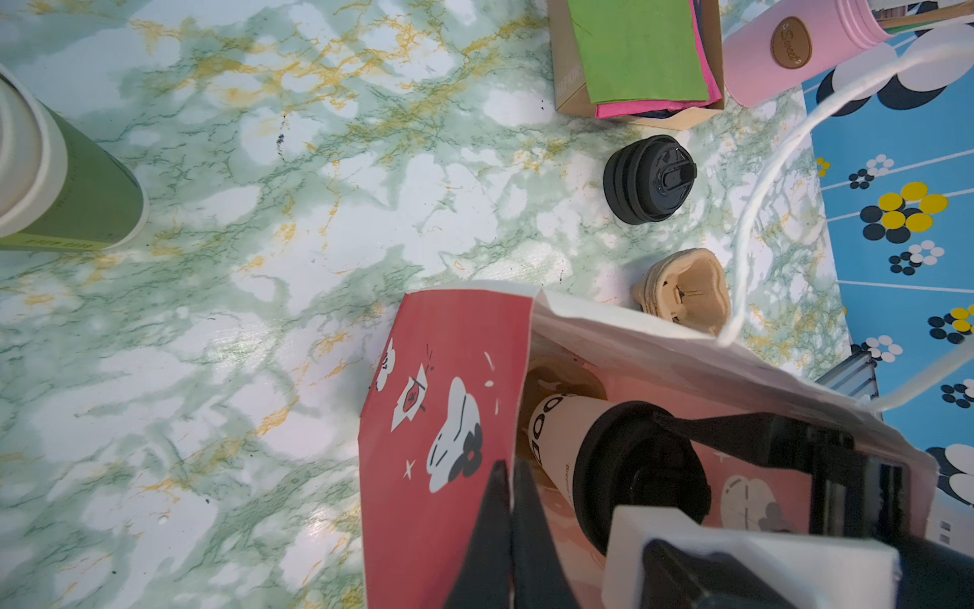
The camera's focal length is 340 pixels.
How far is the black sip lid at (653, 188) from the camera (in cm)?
36.1
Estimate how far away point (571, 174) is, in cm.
39.2
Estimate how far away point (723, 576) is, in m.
0.090
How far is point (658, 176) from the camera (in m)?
0.365
